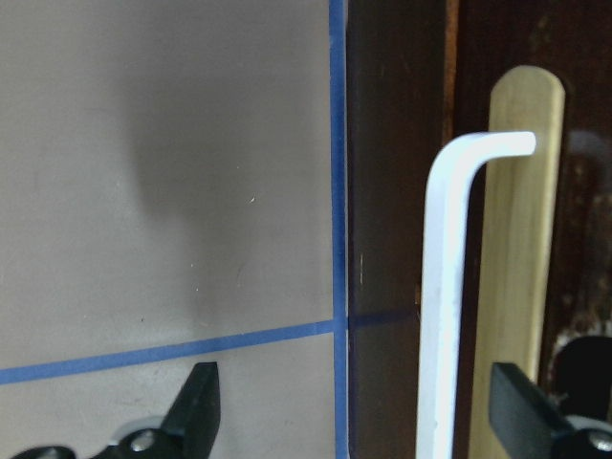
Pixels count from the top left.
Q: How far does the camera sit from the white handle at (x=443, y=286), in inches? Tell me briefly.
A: Roughly 6.1 in from the viewpoint.
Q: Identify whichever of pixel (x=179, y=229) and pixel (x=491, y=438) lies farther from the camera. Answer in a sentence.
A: Pixel (x=179, y=229) is the more distant one.
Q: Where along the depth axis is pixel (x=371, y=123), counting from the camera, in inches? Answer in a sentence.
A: That's 10.6 in.
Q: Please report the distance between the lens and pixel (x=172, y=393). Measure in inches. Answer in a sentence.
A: I'd estimate 12.6 in.
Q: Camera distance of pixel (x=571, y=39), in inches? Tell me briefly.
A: Approximately 5.3 in.
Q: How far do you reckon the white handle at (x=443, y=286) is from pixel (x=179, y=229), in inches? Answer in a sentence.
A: That's roughly 7.6 in.
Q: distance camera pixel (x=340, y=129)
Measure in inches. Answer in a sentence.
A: It's about 12.1 in away.
